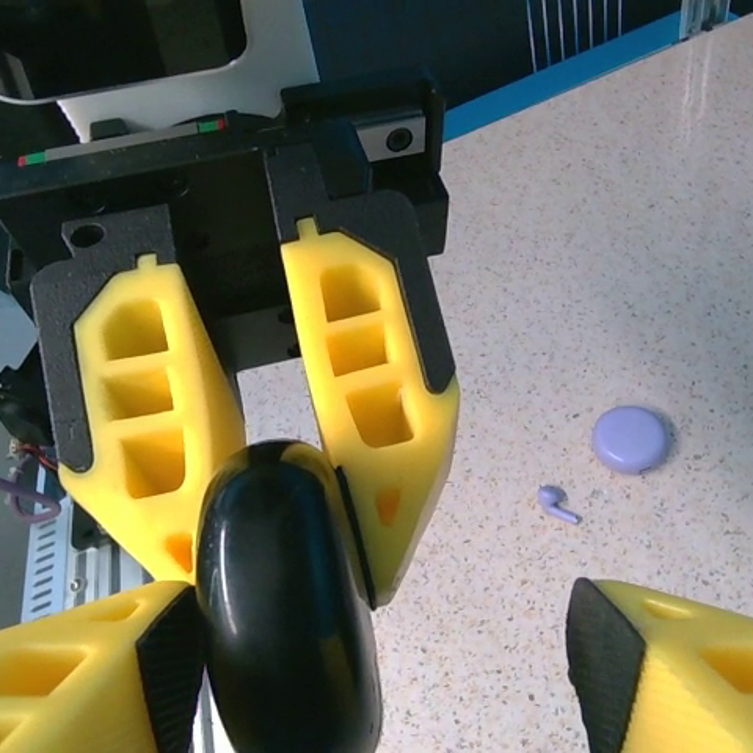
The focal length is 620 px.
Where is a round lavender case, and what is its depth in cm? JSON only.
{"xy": [632, 438], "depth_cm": 41.3}
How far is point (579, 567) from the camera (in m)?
0.395
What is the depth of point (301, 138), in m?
0.120
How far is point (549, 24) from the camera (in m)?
0.717
